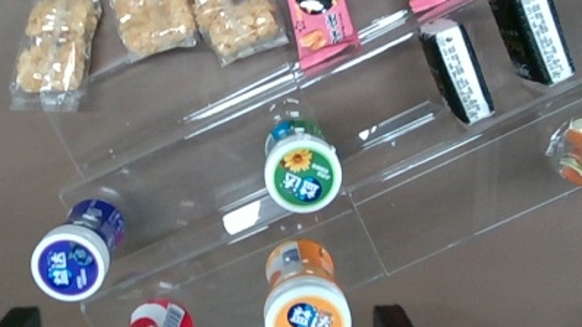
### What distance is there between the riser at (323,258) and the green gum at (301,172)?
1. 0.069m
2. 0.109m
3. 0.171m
1

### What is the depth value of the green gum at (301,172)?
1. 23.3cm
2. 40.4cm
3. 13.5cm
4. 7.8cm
2

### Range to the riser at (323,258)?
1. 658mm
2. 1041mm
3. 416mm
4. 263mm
3

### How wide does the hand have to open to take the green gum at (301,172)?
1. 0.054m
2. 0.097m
1

